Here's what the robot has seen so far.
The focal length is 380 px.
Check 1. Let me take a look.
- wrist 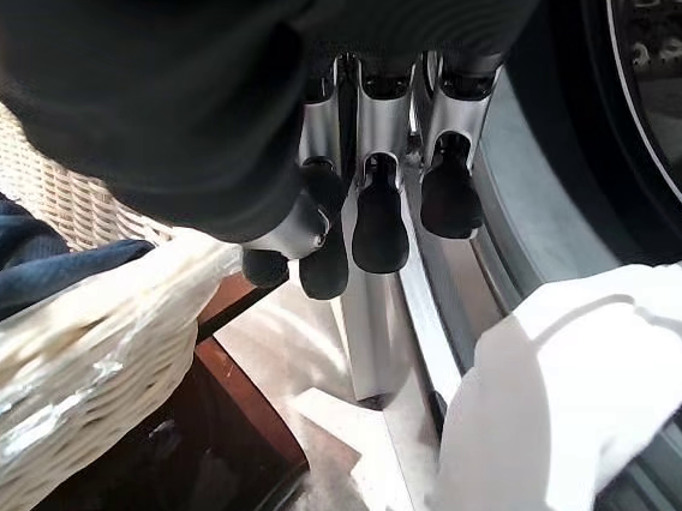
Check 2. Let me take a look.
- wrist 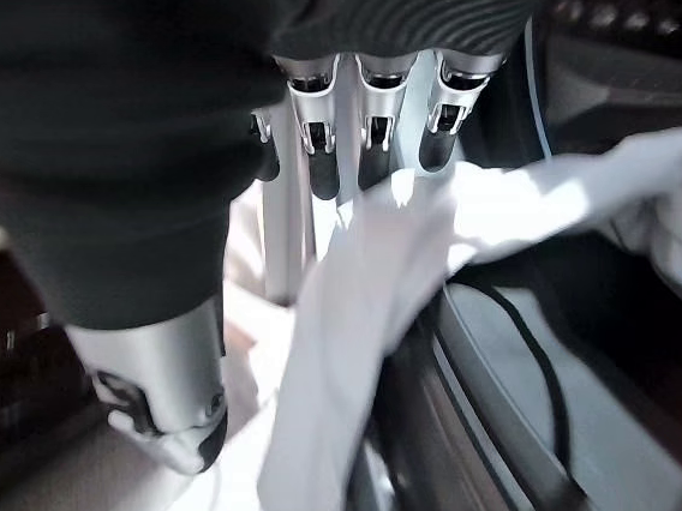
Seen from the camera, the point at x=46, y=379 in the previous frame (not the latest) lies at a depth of 0.11 m.
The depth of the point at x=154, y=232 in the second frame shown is 0.06 m.
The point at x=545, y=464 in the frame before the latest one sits 0.11 m from the camera.
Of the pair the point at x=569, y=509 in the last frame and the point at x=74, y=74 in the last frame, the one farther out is the point at x=569, y=509 in the last frame.
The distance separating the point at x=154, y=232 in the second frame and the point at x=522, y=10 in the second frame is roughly 0.07 m.
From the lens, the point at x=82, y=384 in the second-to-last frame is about 0.12 m away.
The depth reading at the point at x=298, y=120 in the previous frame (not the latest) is 0.07 m.
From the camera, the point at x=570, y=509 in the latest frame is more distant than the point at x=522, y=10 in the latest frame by 0.02 m.
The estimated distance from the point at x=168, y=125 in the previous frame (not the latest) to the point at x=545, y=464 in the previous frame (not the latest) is 0.12 m.
